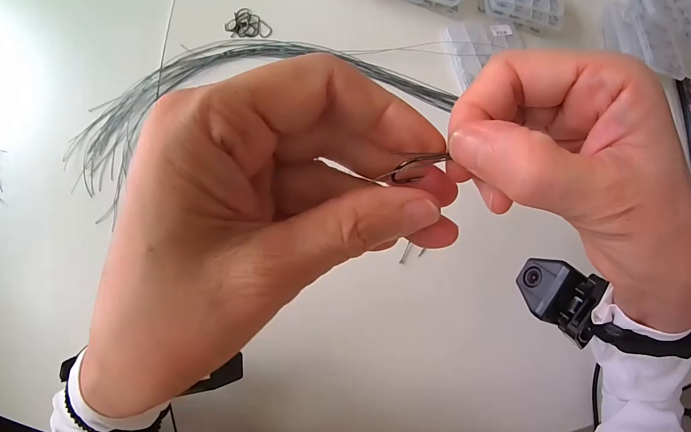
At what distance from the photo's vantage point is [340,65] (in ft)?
0.296

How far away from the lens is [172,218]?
0.250 feet

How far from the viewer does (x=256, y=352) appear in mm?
238

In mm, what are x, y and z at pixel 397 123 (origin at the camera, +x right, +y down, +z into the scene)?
(14, -25, 98)

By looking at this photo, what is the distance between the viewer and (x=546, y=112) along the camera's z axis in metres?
0.107

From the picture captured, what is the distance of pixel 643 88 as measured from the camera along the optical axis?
0.074 meters

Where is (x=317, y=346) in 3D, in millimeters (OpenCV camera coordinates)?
(-20, 89, 244)

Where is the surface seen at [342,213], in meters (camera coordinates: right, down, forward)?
(-0.001, -0.001, 0.095)

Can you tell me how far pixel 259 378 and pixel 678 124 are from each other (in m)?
0.501

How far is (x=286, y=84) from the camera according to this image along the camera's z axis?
8.5 centimetres

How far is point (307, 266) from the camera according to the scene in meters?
0.090

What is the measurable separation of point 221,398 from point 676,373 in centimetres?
32.6

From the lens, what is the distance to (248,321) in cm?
8.3

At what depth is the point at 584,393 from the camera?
0.923ft
